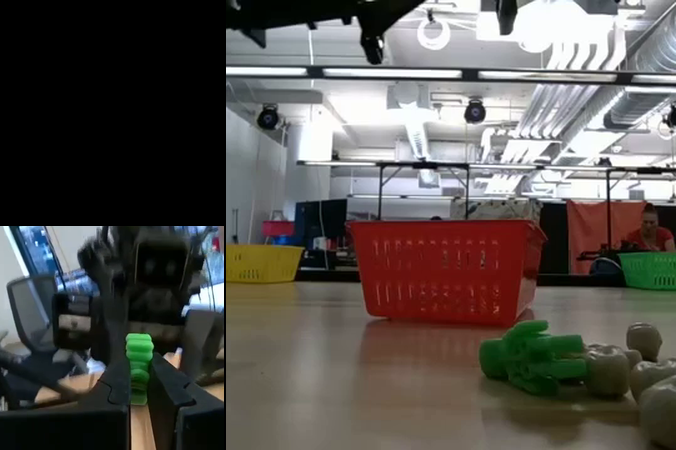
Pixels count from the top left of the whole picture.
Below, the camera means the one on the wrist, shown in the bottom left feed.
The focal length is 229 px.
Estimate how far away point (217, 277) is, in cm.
324.0
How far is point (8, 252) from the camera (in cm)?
321.7
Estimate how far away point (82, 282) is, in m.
3.128
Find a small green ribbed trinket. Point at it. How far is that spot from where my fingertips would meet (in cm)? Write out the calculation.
Where the fingertips would meet: pixel (143, 361), depth ≈ 10.9 cm
Small green ribbed trinket: pixel (138, 355), depth ≈ 9.6 cm
Forward = object depth - fingertip depth = 9.6 - 10.9 = -1.3 cm
Right of the fingertips ≈ -0.3 cm
Down from the fingertips ≈ -0.5 cm
Distance = sqrt(forward^2 + right^2 + down^2) = sqrt((-1.3)^2 + (-0.3)^2 + (-0.5)^2) = 1.4 cm
